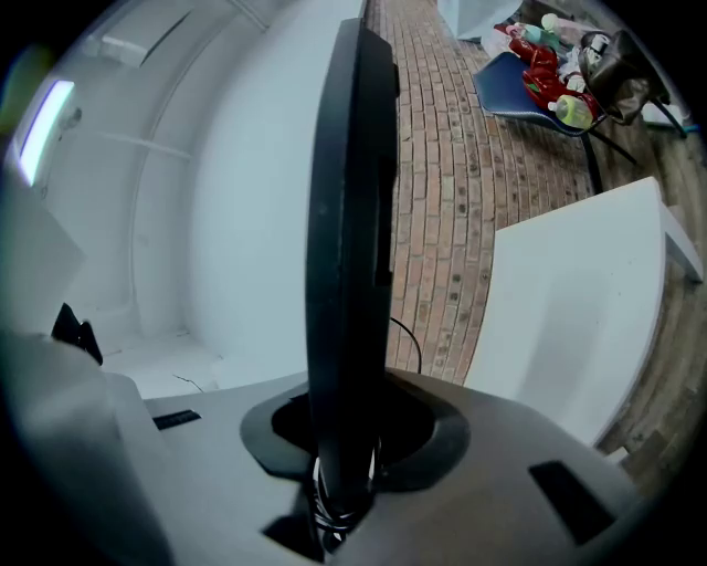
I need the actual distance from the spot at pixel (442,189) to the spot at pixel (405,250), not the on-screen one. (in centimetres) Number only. 32.7
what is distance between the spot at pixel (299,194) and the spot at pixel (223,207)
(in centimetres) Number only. 65.7
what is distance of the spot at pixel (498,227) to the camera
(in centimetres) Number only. 59.1
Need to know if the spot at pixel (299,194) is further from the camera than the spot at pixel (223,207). no
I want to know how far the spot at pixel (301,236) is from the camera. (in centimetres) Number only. 72.4
